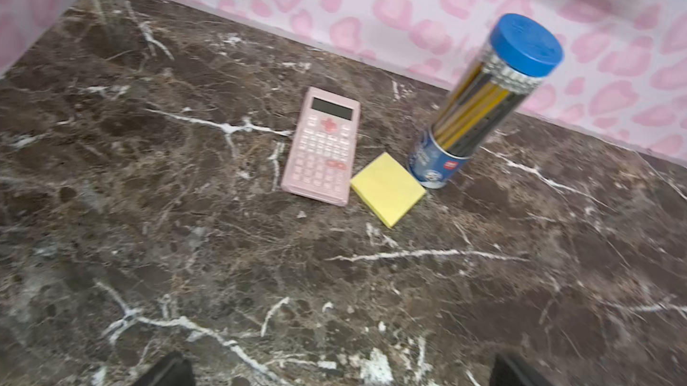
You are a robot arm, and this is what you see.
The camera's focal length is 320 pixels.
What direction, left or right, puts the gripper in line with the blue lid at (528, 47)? right
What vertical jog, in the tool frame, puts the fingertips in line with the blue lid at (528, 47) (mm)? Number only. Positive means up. +64
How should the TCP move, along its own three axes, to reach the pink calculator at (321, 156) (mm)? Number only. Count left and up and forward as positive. +25, -62, +316
